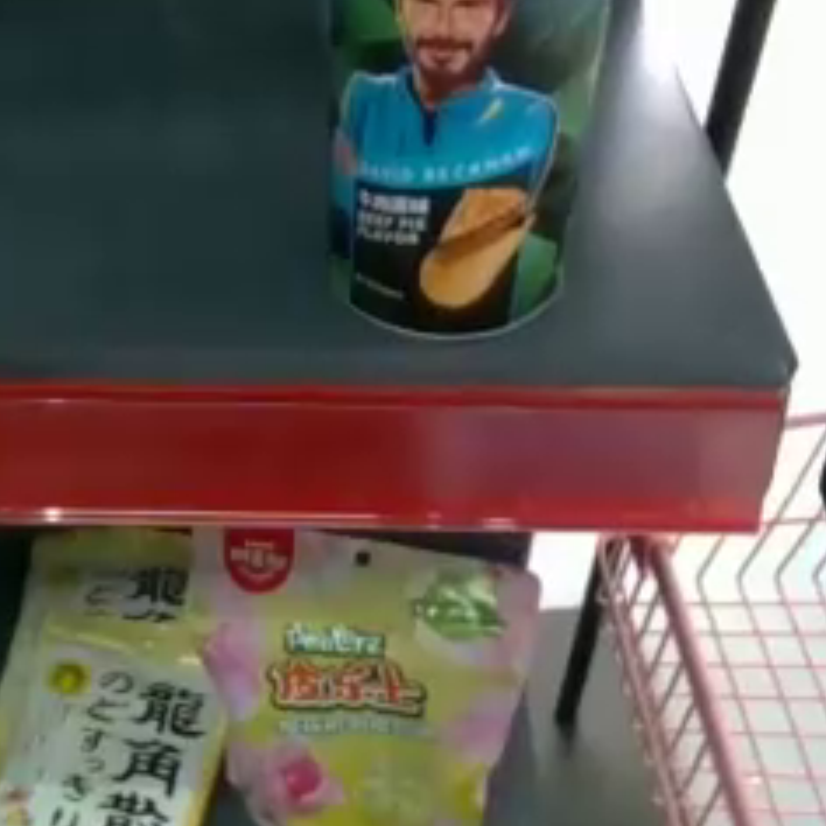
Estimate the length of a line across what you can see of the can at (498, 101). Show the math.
True size ≈ 5.9 cm
Edge pixels: (337, 101), (593, 101)
Size in pixels = 593 - 337 = 256 px
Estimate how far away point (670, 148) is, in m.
0.366
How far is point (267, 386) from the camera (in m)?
0.303
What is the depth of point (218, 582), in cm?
57.9
